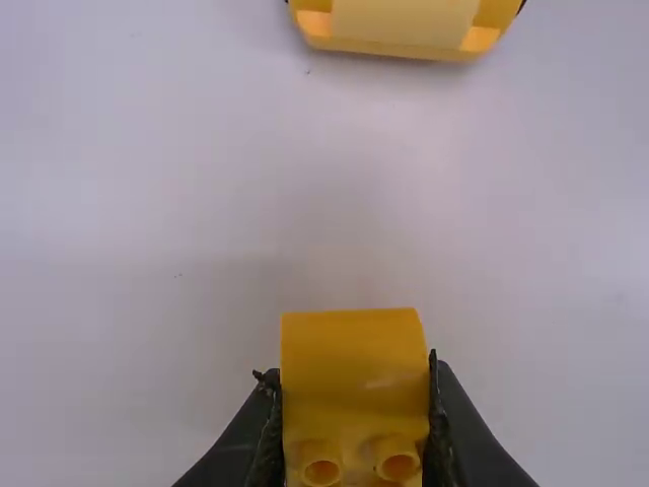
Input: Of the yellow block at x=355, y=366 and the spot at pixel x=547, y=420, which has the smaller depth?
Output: yellow block at x=355, y=366
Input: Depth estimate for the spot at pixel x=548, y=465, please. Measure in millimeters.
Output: 135
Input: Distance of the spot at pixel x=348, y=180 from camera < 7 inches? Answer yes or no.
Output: yes
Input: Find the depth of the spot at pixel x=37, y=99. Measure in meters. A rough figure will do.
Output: 0.12
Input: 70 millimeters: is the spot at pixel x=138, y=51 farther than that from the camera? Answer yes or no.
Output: yes
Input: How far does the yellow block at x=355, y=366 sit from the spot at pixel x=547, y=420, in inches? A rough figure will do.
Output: 4
